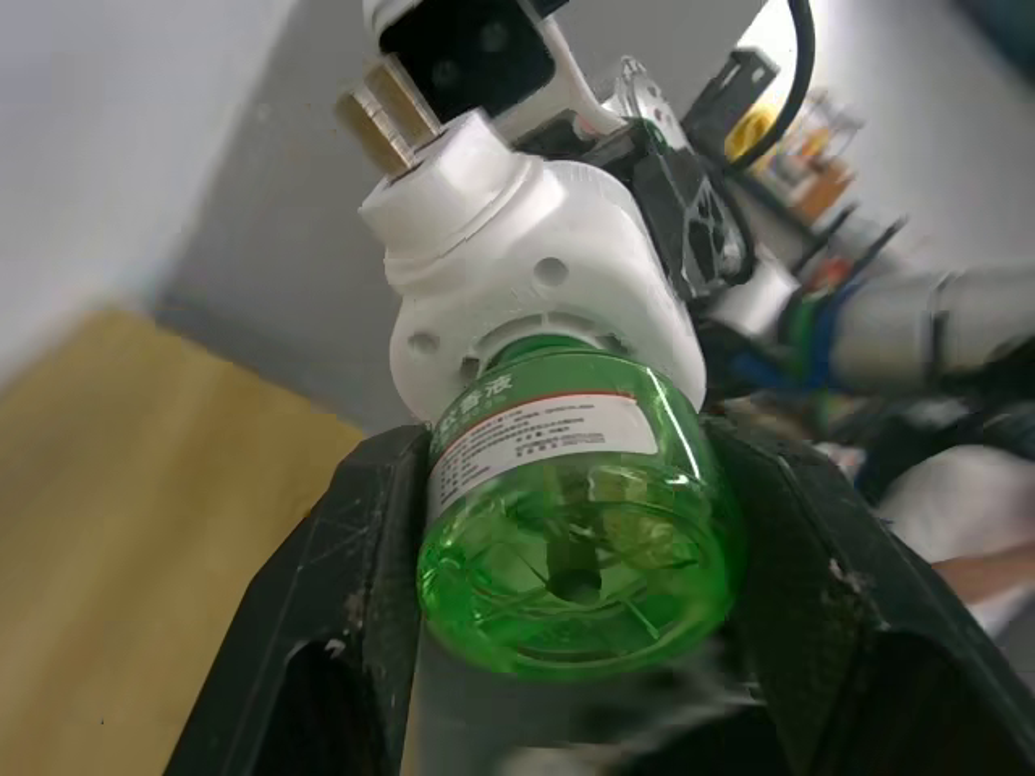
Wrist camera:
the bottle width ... 3 centimetres
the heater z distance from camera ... 10 centimetres
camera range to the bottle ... 7 centimetres
